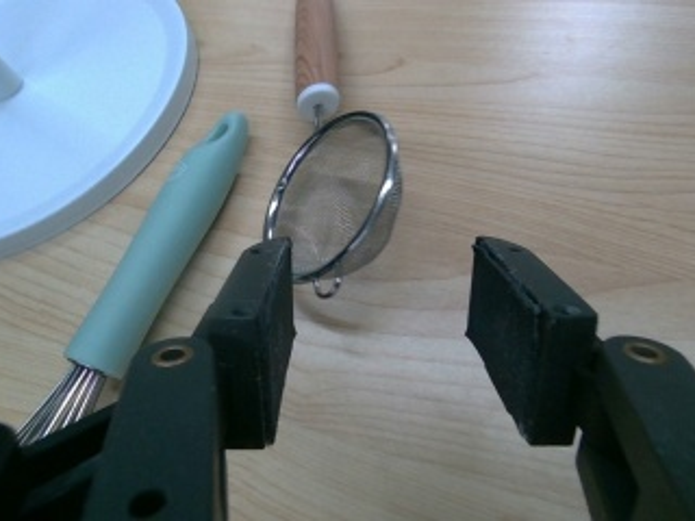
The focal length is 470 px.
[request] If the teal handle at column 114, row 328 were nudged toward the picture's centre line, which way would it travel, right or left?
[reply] right
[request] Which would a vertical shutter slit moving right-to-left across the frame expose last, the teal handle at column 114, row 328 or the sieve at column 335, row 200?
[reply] the teal handle
